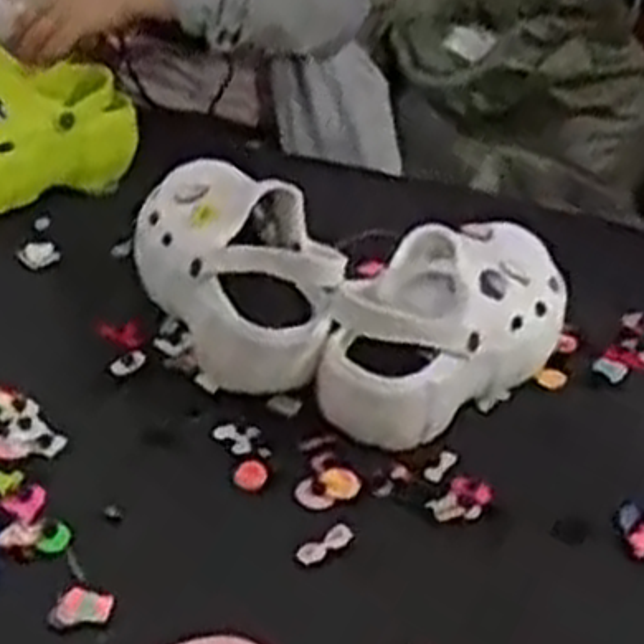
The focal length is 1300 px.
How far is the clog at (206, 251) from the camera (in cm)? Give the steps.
Edges: (228, 161), (228, 391)
Real span: about 17.9 cm
Span in the image = 391 - 161 = 230 px
Depth = focal length * real span / span in the image = 1300 * 17.9 / 230 = 101.2 cm
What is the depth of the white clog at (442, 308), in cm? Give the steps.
Edges: (330, 334), (562, 334)
Real span: about 17.6 cm
Span in the image = 562 - 330 = 232 px
Depth = focal length * real span / span in the image = 1300 * 17.6 / 232 = 98.6 cm
